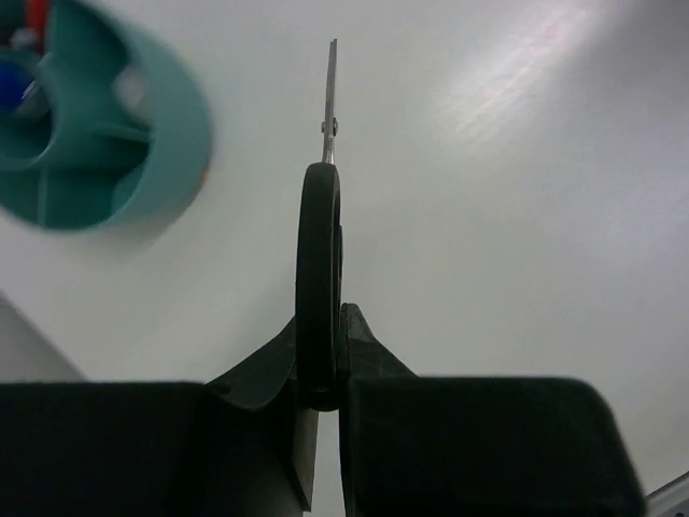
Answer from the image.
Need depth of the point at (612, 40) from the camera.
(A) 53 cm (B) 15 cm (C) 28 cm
C
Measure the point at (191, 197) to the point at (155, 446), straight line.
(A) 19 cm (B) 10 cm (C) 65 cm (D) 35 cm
D
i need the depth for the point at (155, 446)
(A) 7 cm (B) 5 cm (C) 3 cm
C
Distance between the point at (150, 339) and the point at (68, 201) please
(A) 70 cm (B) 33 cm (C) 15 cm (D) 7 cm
C
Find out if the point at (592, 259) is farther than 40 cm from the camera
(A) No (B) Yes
A
